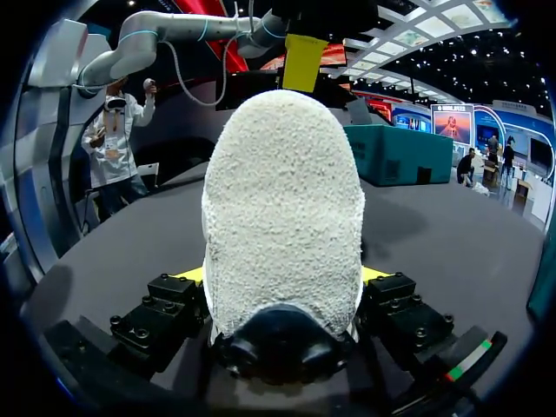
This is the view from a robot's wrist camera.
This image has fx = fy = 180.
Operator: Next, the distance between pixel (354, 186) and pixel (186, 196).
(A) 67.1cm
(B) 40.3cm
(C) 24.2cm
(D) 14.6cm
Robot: B
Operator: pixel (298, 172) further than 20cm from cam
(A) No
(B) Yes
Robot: A
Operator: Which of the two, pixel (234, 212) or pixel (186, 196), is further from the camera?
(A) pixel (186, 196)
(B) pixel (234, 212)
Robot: A
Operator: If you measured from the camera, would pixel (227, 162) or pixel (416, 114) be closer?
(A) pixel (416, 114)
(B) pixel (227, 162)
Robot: B
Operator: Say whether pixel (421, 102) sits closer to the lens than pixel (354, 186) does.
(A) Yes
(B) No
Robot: B
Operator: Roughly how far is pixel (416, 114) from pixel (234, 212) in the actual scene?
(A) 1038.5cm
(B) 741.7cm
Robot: B
